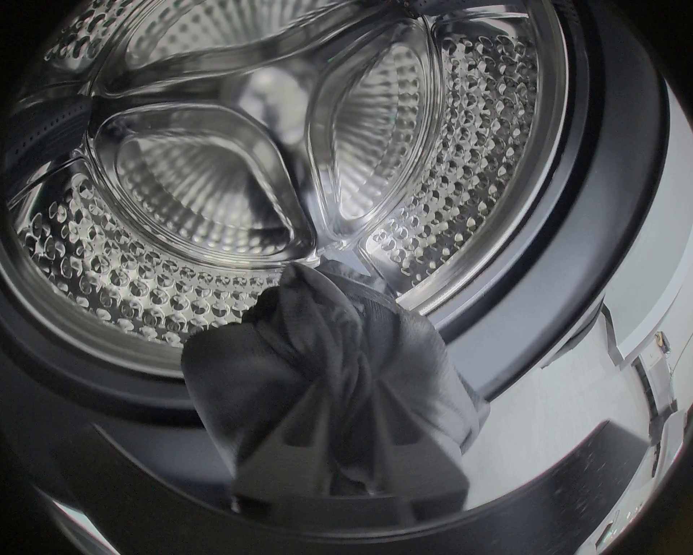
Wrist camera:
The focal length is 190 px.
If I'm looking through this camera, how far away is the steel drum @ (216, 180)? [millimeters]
From where the picture was taken, the steel drum @ (216, 180) is about 193 millimeters away.
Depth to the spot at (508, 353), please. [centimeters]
The spot at (508, 353) sits 9.5 centimeters from the camera.
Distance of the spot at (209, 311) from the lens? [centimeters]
The estimated depth of the spot at (209, 311) from the camera is 20.5 centimeters.
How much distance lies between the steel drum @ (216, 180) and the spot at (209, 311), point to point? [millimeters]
Straight-line distance, the steel drum @ (216, 180) to the spot at (209, 311): 168 millimeters.
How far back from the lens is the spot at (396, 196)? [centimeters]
In this image, the depth of the spot at (396, 196) is roughly 29.4 centimeters.
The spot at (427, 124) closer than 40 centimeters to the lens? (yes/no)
Yes
